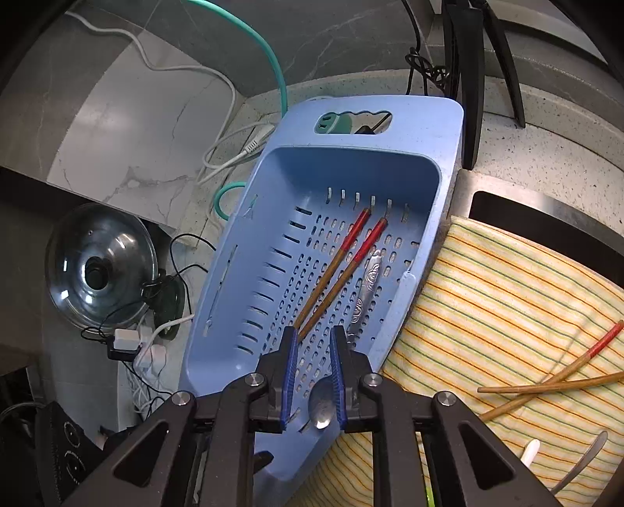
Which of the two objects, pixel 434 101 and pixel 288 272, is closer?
pixel 434 101

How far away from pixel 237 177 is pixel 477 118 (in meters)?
0.377

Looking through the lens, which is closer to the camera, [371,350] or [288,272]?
[371,350]

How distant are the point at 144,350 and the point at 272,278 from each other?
346mm

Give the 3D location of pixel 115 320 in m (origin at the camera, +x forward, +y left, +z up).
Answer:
(0.420, 0.470, -0.119)

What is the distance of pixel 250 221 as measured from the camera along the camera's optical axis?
0.234 meters

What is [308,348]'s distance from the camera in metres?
0.235

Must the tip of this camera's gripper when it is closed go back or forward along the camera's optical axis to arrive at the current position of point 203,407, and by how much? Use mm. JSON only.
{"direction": "back", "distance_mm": 61}

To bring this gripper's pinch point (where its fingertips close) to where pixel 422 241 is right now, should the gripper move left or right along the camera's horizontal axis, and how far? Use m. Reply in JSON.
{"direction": "right", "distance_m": 0.059}

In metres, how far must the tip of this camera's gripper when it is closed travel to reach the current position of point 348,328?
0.093

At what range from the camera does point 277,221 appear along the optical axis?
25.9cm

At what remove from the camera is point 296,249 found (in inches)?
10.42

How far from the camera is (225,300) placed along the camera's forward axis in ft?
0.789

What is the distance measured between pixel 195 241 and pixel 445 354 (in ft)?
1.386

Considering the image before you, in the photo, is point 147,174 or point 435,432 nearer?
point 435,432

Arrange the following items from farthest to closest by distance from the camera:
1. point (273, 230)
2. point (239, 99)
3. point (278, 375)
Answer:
point (239, 99), point (273, 230), point (278, 375)

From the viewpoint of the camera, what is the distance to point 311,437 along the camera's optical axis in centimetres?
19.6

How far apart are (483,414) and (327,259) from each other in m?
0.198

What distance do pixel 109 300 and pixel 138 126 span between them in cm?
37.9

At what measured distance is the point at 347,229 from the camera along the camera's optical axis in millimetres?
237

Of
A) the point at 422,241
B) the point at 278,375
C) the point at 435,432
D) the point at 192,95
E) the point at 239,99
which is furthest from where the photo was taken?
the point at 239,99

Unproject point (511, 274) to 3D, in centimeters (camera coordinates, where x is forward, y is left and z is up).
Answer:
(12.5, -13.6, -0.3)

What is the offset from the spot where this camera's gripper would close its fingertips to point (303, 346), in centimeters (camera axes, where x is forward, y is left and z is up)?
(10.6, 1.2, -4.0)

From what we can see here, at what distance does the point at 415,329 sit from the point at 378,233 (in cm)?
9.5

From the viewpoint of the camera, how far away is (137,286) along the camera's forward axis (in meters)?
0.444

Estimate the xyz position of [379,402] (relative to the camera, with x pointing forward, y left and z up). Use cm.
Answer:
(6.9, -2.2, -4.4)

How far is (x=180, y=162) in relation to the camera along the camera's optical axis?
34.1cm
